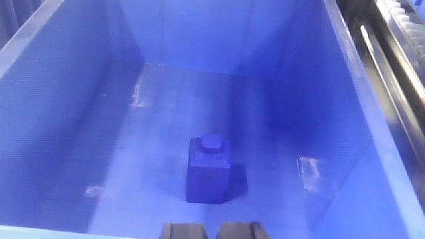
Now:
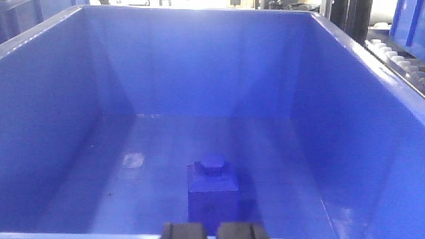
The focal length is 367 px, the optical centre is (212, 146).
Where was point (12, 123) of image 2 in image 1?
[43, 92]
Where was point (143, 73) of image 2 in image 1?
[153, 26]
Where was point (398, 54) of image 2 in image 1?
[405, 12]
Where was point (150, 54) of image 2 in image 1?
[161, 9]
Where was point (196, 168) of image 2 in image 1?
[197, 144]
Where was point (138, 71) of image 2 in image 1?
[149, 24]
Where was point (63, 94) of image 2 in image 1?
[81, 51]
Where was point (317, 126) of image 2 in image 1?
[307, 105]
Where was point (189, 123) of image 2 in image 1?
[193, 79]
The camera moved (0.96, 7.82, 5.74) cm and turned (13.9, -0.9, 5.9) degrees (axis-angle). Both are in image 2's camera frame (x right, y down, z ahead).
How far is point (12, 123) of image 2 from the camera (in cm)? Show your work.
Same point in image 1: (43, 92)
Lens distortion: small
Without the rotation = (43, 92) rotated by (-13.9, 0.9, -5.9) degrees = (50, 199)
Parallax in y = 199 − 123 = 76 px
Pixels from centre = 199 − 146 = 53 px
Depth = (focal length × move down − pixels from centre × move ahead) / parallax = (367 × 7.82 − 53 × 5.74) / 76 = (2869.94 − 304.22) / 76 = 2565.72 / 76 = 33.8 cm
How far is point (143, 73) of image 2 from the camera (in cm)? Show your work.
Same point in image 1: (153, 26)
Lens distortion: small
Without the rotation = (153, 26) rotated by (-13.9, 0.9, -5.9) degrees = (154, 125)
Parallax in y = 125 − 73 = 52 px
Pixels from centre = 125 − 146 = -21 px
Depth = (focal length × move down − pixels from centre × move ahead) / parallax = (367 × 7.82 − (-21) × 5.74) / 52 = (2869.94 − (-120.54)) / 52 = 2990.48 / 52 = 57.5 cm
